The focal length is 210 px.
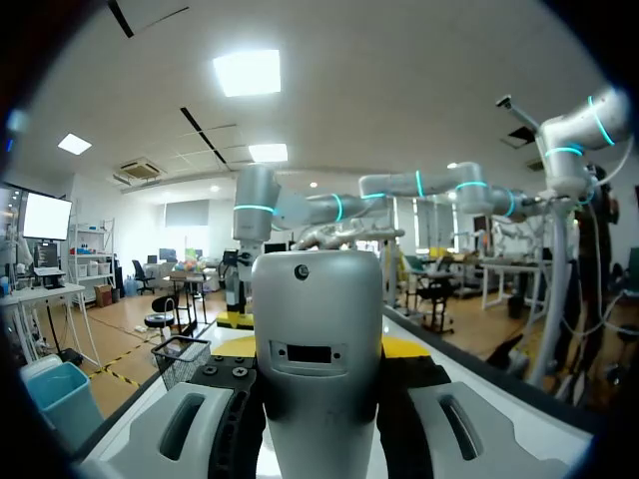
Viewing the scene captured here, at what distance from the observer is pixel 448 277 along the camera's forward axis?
81.04 inches

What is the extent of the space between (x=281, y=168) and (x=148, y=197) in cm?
362.6

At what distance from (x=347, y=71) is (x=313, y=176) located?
9.071ft

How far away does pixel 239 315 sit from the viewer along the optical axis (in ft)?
1.596

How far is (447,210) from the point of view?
15.178 ft

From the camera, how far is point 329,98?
1897mm

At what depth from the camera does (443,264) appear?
2.708 meters

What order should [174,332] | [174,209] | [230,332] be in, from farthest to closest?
[174,209] > [174,332] > [230,332]

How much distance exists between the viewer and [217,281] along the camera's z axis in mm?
4954

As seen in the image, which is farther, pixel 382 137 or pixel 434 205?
pixel 434 205

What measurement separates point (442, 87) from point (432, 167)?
2411 mm

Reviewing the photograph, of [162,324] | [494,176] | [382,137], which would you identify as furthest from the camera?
[494,176]

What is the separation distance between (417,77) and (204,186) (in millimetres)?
4434

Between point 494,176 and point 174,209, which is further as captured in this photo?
point 174,209

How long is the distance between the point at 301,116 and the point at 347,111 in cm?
57.6

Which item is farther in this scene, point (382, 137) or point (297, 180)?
point (297, 180)

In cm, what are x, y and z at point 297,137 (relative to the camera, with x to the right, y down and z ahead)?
(-40.2, -160.1, 277.2)

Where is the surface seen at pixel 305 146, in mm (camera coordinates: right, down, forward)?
(-309, -1589, 3059)

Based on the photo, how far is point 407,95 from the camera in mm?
1728

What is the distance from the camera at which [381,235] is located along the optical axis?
2.099m

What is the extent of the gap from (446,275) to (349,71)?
2324 millimetres

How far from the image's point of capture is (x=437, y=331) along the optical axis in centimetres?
204.3

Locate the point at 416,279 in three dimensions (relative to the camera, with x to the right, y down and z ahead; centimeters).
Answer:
(129.5, 46.4, 275.6)
